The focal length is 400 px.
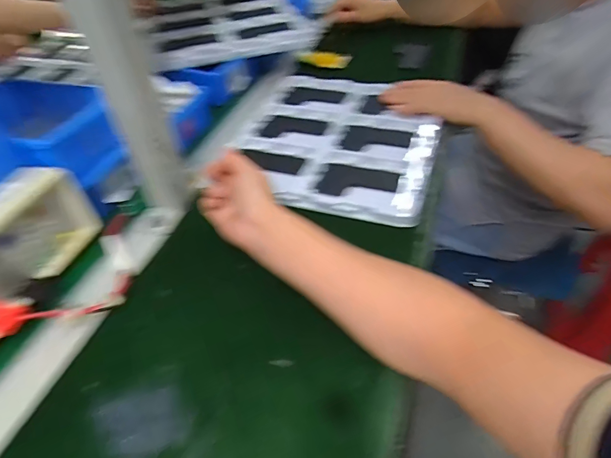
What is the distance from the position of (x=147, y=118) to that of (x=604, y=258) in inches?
35.48

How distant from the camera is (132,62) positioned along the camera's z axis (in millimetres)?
378

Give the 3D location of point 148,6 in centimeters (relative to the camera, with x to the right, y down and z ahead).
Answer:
(-28.5, -40.3, 72.6)

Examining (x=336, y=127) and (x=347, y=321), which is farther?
(x=336, y=127)

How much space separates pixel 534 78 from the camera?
2.091 ft

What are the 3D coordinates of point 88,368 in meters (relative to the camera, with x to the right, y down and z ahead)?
(-0.197, 0.127, 0.365)

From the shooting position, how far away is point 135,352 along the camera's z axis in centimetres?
37.7

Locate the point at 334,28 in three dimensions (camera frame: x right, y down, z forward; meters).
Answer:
(0.064, -0.436, 0.874)

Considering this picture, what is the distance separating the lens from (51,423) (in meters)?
0.334

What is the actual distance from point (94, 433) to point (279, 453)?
6.01 inches

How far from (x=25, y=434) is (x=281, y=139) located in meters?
0.445

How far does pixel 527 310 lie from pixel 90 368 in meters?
1.087

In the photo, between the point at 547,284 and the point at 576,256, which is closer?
the point at 576,256

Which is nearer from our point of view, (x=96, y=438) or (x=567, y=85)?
(x=96, y=438)

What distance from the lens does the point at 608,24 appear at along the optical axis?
50.6 cm

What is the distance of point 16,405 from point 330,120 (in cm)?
50.7

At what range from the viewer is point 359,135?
1.958 ft

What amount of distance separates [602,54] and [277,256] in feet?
1.662

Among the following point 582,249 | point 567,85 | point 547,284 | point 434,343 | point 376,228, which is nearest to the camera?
point 434,343

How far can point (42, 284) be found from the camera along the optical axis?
0.406 metres

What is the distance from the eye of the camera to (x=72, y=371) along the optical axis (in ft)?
1.192

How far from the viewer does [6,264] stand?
39.1 centimetres

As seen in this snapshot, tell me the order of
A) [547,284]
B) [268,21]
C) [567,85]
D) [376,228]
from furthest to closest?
[547,284], [268,21], [567,85], [376,228]
